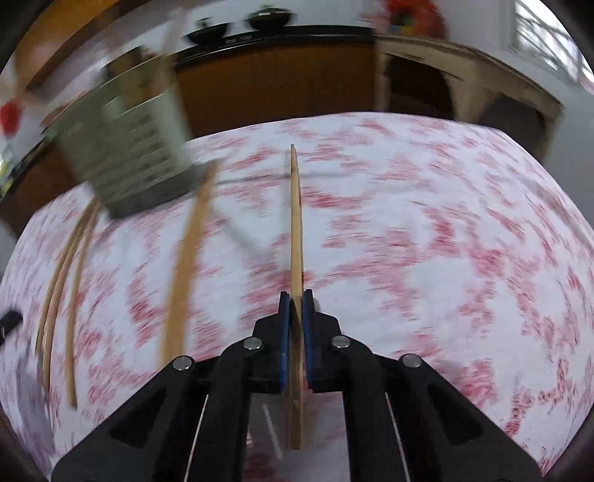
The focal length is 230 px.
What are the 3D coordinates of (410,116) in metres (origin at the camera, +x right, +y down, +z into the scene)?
(0.191, -0.209, 0.311)

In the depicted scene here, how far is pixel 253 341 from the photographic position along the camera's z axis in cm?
7.9

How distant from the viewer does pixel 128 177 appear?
0.17m

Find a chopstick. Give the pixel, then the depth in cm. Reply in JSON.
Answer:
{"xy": [296, 230], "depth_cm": 16.2}

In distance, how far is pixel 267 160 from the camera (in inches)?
9.27

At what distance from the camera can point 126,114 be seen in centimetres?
13.0

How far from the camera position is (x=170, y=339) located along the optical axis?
11.8 centimetres

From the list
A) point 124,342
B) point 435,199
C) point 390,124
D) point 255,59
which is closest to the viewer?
point 124,342

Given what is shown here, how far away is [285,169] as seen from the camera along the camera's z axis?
221mm

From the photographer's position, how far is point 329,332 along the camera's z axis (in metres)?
0.09

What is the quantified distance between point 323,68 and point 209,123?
74.0 cm

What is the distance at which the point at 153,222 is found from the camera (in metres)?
0.19

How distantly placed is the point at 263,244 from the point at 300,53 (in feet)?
4.18

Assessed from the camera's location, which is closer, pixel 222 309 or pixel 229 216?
pixel 222 309

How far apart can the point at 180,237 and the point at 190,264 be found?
0.03m

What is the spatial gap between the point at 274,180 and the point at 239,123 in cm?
124.0

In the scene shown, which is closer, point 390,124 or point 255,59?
point 390,124

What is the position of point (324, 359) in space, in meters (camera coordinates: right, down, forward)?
(0.010, 0.042, 0.073)
